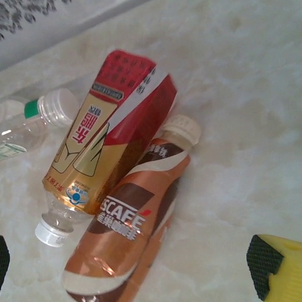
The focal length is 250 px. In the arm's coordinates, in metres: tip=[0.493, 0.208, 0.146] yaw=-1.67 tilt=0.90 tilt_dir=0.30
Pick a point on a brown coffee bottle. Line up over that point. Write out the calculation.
Brown coffee bottle: at (133, 214)
Spot straight below the gripper: (197, 245)
Offset right in the image ~ -0.032 m
Offset up in the image ~ 0.022 m
Image right, in the arm's axes = (cos(yaw), sin(yaw)) = (cos(-1.67), sin(-1.67)) = (-0.099, -0.995)
Image up, in the arm's axes = (-sin(yaw), cos(yaw)) = (0.995, -0.099)
Move = offset right * image right + offset up * image up = -0.032 * (-0.099, -0.995) + 0.022 * (0.995, -0.099) = (0.025, 0.030) m
Goal = tip + move = (0.493, 0.208) + (0.025, 0.030) = (0.518, 0.238) m
Distance to move = sqrt(0.025**2 + 0.030**2) = 0.039 m
Lined up to begin with (within 0.02 m)? 0.039 >= 0.02, so no
